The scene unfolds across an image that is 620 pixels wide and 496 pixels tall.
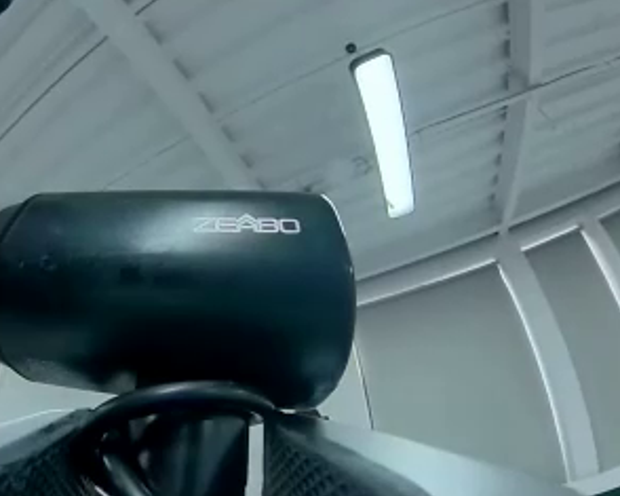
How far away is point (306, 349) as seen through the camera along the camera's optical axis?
0.345 ft

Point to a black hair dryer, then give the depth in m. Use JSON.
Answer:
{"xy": [167, 296], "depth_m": 0.088}

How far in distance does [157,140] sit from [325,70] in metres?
1.194

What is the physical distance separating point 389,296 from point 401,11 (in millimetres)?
2823

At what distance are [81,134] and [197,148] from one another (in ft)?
2.726

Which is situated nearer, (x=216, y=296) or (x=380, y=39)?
(x=216, y=296)

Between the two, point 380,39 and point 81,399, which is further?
point 81,399

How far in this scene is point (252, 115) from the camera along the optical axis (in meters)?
2.030

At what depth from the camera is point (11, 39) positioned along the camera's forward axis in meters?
1.049

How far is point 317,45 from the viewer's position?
1.787 metres

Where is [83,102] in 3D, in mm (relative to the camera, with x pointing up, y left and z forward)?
(953, 1325, 1529)

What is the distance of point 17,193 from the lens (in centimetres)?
182.7

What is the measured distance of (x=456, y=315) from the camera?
356.5 centimetres

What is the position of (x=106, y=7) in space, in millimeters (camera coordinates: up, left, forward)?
(1192, 849, 1095)

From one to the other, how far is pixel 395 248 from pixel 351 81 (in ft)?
6.925

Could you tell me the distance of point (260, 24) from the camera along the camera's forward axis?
158.8cm

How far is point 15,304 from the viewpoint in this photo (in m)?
0.070

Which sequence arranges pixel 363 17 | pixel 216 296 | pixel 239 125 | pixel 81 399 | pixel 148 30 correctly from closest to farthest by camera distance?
pixel 216 296 → pixel 148 30 → pixel 363 17 → pixel 239 125 → pixel 81 399
